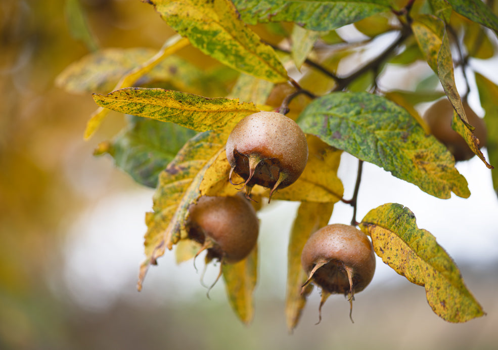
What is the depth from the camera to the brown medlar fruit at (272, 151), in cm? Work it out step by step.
Opposite edges: (269, 111), (269, 201)
Actual size across the line of sight ≈ 3.9 cm
Size in the image = 201 − 111 = 90 px
Focal length ≈ 1710 px
Distance = focal length × actual size ÷ size in the image = 1710 × 3.9 ÷ 90 = 74.1 cm
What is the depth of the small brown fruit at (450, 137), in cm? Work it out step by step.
Opposite edges: (431, 106), (474, 155)
Actual size across the line of sight ≈ 3.3 cm
Size in the image = √((474 − 431)² + (155 − 106)²) = 65 px
Distance = focal length × actual size ÷ size in the image = 1710 × 3.3 ÷ 65 = 86.8 cm
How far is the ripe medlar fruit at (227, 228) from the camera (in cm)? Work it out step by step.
Opposite edges: (187, 229), (258, 228)
Actual size across the line of sight ≈ 3.3 cm
Size in the image = √((258 − 187)² + (229 − 228)²) = 71 px
Distance = focal length × actual size ÷ size in the image = 1710 × 3.3 ÷ 71 = 79.5 cm
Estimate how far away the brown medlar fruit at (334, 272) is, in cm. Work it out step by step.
Opposite edges: (352, 226), (353, 322)
Actual size across the line of sight ≈ 4.3 cm
Size in the image = √((353 − 352)² + (322 − 226)²) = 96 px
Distance = focal length × actual size ÷ size in the image = 1710 × 4.3 ÷ 96 = 76.6 cm
